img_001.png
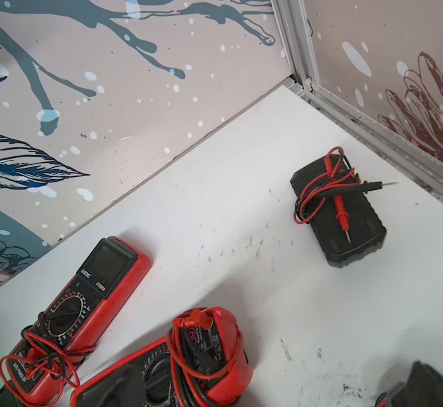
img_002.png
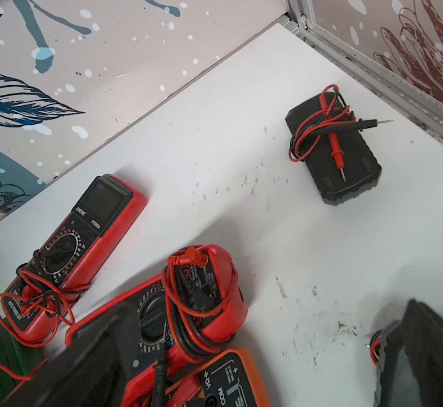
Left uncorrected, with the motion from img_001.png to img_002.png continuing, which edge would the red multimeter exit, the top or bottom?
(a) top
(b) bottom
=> a
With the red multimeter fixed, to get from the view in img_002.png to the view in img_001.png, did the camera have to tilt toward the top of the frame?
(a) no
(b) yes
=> b
